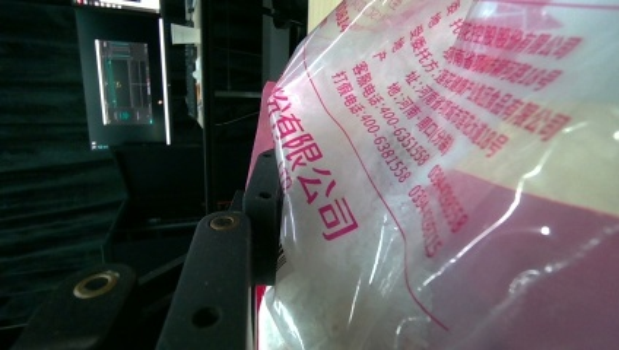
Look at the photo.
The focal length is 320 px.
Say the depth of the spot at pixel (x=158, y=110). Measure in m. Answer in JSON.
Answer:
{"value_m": 1.514}
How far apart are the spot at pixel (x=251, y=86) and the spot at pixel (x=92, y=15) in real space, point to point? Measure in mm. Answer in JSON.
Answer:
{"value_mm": 748}
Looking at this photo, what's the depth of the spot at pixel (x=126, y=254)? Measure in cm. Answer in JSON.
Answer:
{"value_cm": 146.4}
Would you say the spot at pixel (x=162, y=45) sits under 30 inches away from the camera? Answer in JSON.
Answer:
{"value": false}
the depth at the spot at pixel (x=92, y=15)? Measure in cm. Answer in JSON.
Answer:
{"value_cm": 134.8}
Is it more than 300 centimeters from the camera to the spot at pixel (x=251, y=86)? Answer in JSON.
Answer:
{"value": false}
